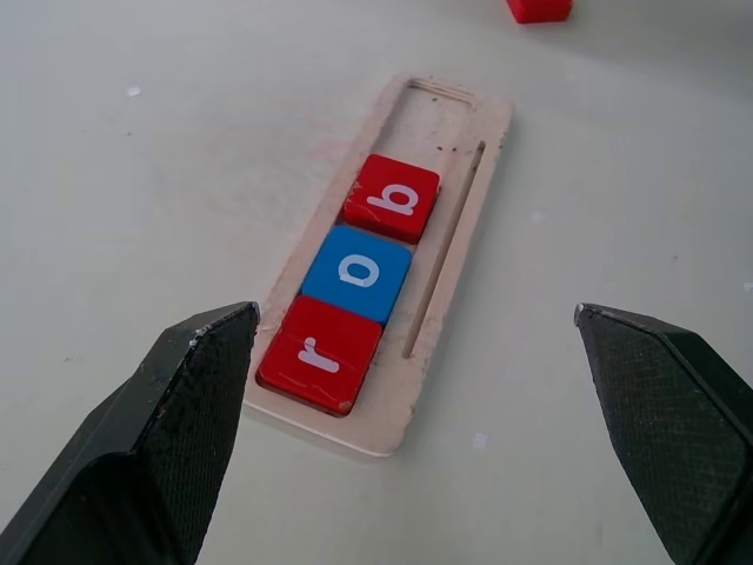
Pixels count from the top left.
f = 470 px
Suppose the wooden tray at (435, 126) and the red block at (391, 199) traded containers that were each made to measure. Which would end up with spare room, the red block at (391, 199) or the wooden tray at (435, 126)?
the red block

Comparing the red block at (391, 199) with the wooden tray at (435, 126), is it an error to call the red block at (391, 199) the smaller one?
no

